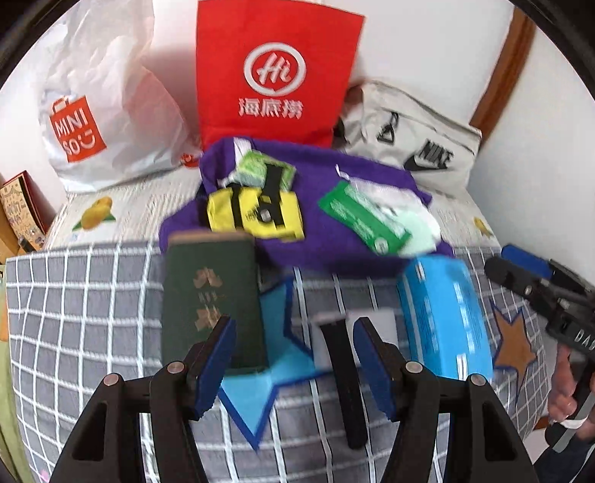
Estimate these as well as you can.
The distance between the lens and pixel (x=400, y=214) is 29.5 cm.
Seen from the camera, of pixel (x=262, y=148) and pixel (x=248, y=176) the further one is pixel (x=262, y=148).
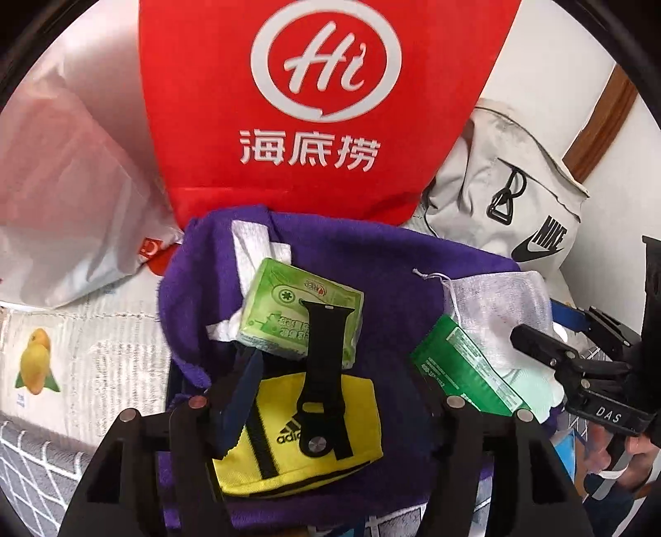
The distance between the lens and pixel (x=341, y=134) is 14.6 cm.
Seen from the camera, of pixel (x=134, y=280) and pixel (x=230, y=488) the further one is pixel (x=134, y=280).
